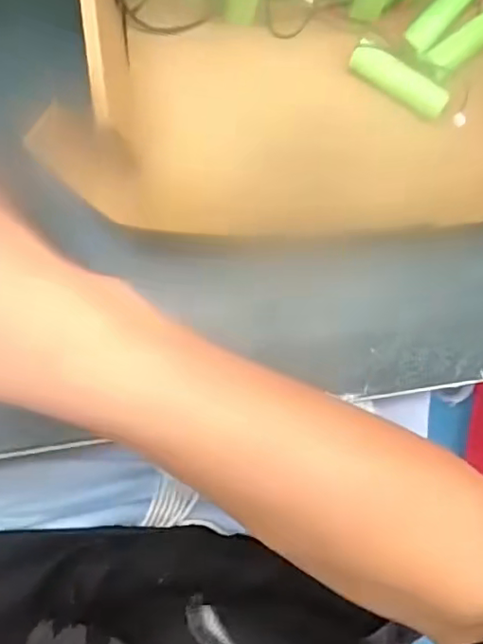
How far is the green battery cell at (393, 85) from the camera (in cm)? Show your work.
Opposite edges: (352, 51), (444, 109)
Physical size ≈ 5.1 cm
Size in the image = sqrt((444 - 352)^2 + (109 - 51)^2) = 109 px
Focal length ≈ 580 px
Depth = focal length * physical size / size in the image = 580 * 5.1 / 109 = 27.1 cm
